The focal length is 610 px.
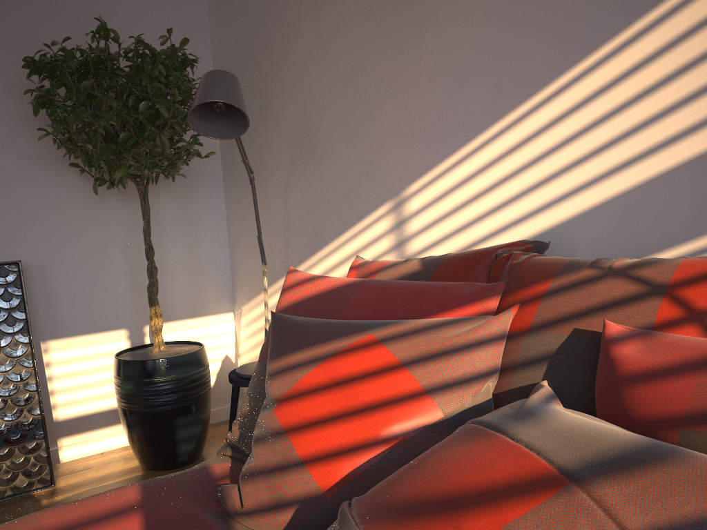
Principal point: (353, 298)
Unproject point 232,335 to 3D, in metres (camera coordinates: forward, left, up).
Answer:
(3.51, 0.70, -0.21)

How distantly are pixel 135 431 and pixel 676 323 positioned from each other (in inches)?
92.7

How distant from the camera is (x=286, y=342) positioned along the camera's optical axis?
1448 mm

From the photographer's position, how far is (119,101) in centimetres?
242

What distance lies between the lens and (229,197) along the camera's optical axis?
11.1 ft

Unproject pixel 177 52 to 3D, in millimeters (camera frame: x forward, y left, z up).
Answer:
(2555, 737, 1031)

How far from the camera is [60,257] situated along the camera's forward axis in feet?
9.69

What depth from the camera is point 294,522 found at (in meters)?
1.16

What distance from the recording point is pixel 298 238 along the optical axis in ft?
9.27

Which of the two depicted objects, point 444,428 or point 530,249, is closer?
point 444,428

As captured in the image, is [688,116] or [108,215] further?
[108,215]

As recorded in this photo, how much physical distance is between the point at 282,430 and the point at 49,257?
2164mm

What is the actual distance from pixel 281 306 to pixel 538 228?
2.53ft

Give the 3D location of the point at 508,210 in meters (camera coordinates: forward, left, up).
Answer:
(1.82, -0.46, 0.26)

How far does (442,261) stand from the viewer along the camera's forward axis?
68.3 inches

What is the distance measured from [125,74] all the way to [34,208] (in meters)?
0.80

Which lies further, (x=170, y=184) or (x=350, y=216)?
(x=170, y=184)

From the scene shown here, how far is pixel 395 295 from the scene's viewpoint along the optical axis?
155cm

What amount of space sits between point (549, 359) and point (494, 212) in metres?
0.73

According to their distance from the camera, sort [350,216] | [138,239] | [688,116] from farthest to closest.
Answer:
[138,239] > [350,216] > [688,116]

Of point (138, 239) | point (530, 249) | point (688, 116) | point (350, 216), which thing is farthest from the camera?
point (138, 239)

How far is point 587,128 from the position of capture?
1.57m

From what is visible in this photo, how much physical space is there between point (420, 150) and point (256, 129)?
47.8 inches
